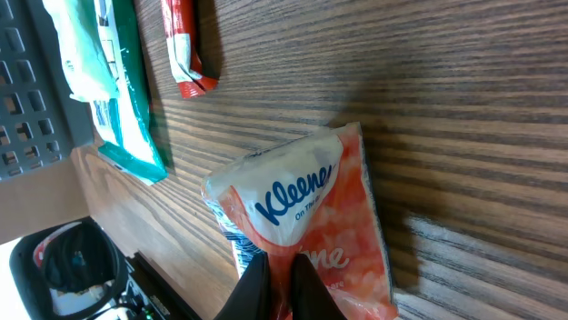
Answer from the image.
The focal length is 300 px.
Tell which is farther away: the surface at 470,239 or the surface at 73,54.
the surface at 73,54
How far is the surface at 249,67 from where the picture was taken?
~13.7 cm
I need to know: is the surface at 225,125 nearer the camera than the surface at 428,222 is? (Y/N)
N
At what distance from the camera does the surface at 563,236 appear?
~7.2 cm
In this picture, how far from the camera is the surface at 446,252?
~9.4 cm
